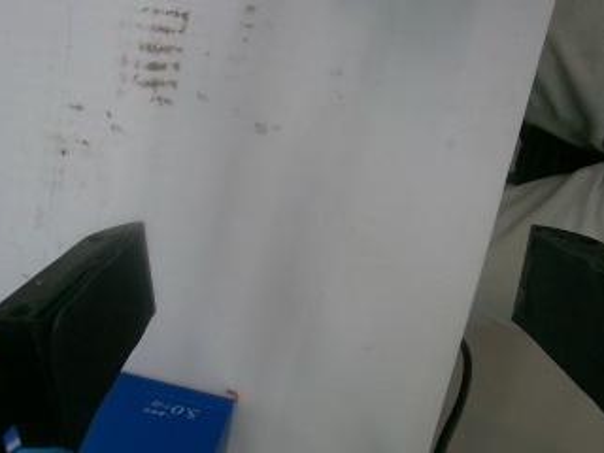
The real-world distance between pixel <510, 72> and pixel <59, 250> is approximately 12.7 inches.
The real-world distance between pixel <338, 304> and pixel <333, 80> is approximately 5.8 inches.
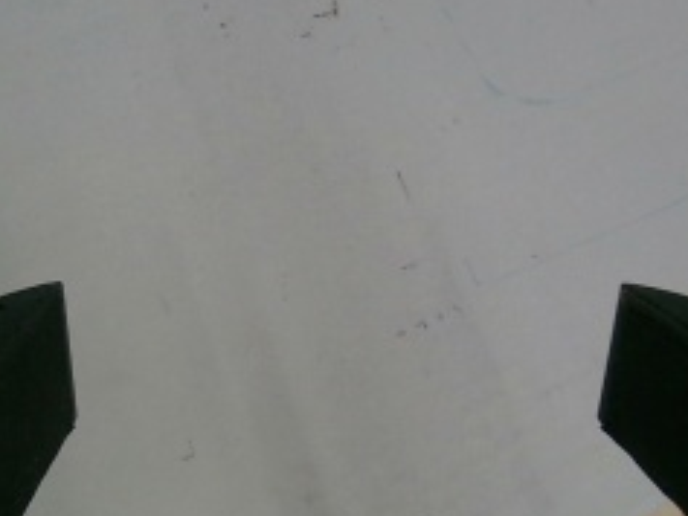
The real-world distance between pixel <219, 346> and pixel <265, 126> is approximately 4.2 inches.
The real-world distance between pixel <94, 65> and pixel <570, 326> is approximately 10.0 inches.
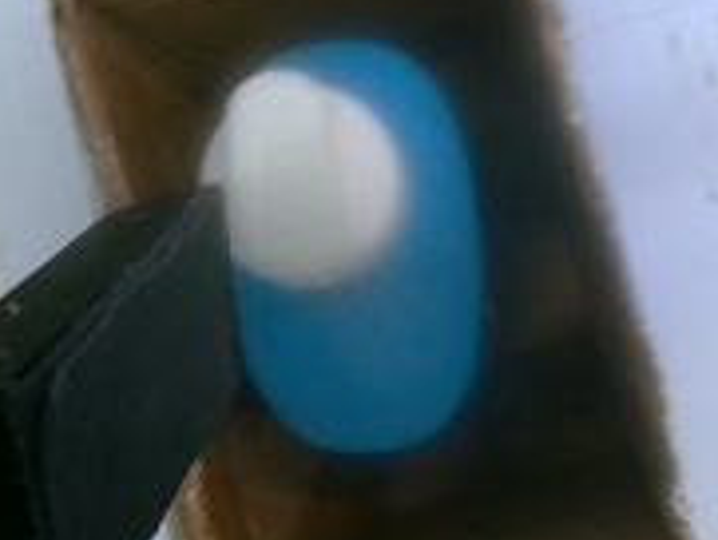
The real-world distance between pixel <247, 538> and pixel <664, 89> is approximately 8.6 inches.
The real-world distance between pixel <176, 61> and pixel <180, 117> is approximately 0.6 inches.
